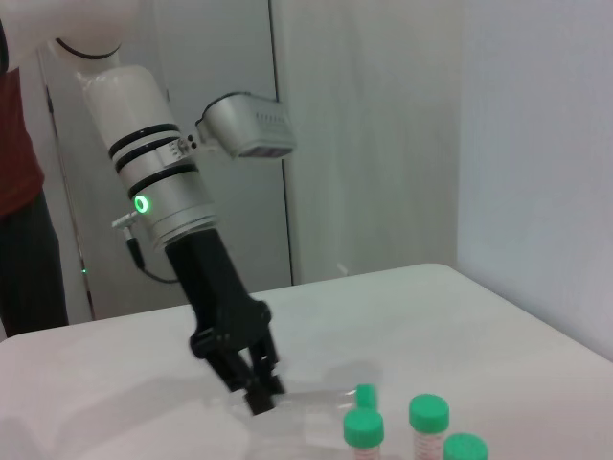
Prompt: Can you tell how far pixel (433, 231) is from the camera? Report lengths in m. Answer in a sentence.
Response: As far as I can tell, pixel (433, 231) is 1.26 m from the camera.

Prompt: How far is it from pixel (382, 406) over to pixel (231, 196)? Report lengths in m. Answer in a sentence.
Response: The direct distance between pixel (382, 406) and pixel (231, 196) works out to 1.81 m.

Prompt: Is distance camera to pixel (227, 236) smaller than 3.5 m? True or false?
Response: True.

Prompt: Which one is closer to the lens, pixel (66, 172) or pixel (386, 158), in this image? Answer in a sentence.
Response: Between pixel (66, 172) and pixel (386, 158), the one more in the foreground is pixel (386, 158).

